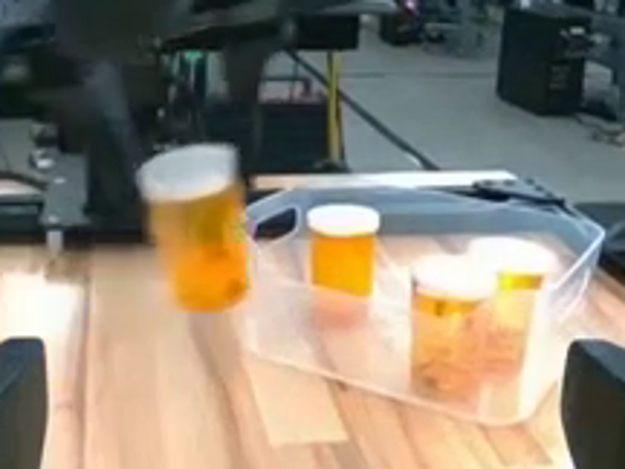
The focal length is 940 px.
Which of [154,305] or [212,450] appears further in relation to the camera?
[154,305]

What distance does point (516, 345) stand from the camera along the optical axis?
0.502 meters

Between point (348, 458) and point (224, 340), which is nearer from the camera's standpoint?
point (348, 458)

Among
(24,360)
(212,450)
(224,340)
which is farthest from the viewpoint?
(224,340)

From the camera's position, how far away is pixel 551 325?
53.2 cm

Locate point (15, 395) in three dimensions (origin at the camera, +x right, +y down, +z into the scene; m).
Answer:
(-0.029, 0.016, 0.090)

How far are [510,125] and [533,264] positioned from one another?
4083 millimetres

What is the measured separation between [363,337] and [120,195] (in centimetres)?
28.7

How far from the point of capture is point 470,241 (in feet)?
2.523

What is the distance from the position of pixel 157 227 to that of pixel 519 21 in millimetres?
4477

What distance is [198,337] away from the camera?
1.944 ft

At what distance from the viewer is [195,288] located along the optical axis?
43.4 cm

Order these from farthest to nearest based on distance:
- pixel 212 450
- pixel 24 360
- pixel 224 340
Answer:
pixel 224 340 > pixel 212 450 > pixel 24 360

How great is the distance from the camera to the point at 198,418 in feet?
1.646

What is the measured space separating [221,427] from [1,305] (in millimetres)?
216

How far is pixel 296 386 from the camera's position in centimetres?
53.9

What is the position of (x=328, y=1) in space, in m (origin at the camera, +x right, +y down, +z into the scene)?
(0.006, -0.094, 0.376)

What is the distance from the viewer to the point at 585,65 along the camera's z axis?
4.587 metres

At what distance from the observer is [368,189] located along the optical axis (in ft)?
2.523

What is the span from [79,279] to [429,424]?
0.289 meters

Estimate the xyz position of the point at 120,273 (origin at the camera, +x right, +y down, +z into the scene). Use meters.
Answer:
(-0.143, 0.029, 0.685)
